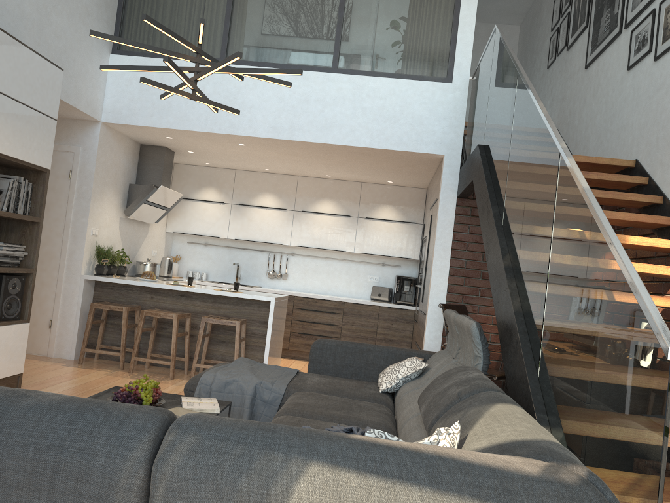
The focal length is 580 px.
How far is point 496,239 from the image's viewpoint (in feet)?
11.0

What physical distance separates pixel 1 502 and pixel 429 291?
457 cm

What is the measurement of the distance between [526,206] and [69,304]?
469 centimetres

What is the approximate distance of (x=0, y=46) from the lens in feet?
12.4

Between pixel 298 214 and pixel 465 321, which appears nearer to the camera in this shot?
pixel 465 321

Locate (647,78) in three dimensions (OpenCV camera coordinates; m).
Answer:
(2.37, -1.31, 4.40)

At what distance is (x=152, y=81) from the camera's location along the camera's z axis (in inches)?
116

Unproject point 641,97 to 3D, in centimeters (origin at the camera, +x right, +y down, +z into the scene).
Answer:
(236, -119, 447)

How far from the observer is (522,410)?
1.94 meters

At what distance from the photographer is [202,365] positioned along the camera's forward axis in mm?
5456

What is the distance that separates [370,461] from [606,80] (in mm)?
5048

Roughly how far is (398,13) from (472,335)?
392 cm

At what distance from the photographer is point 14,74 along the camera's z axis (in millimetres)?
3963

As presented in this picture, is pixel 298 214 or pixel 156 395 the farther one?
pixel 298 214

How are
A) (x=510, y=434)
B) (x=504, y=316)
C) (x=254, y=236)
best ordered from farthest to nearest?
(x=254, y=236) > (x=504, y=316) > (x=510, y=434)

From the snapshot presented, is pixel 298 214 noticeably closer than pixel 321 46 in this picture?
No

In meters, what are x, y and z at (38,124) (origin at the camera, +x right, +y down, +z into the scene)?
(-2.19, -0.93, 4.28)

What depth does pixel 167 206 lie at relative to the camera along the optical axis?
23.5 ft

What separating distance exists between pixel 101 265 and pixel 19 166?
5.89 feet

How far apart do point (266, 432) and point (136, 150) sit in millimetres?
6008

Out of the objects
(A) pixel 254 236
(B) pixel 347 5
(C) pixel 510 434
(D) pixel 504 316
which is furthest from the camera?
(A) pixel 254 236

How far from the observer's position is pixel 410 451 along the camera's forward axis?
1329 mm

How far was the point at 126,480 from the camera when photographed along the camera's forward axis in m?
1.29
